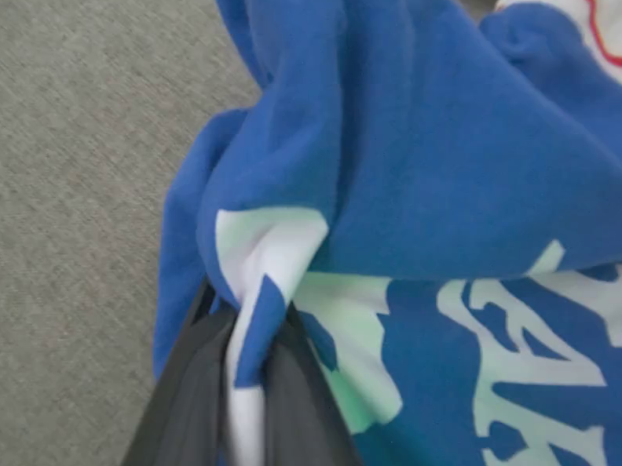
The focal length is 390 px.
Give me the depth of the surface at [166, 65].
Looks like 12.5 cm.
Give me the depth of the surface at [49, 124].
Looks like 11.7 cm.
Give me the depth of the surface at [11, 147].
Looks like 11.5 cm.
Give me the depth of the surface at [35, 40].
Looks like 12.0 cm.
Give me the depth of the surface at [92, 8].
Looks like 12.5 cm.
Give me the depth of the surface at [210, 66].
Looks like 12.6 cm.
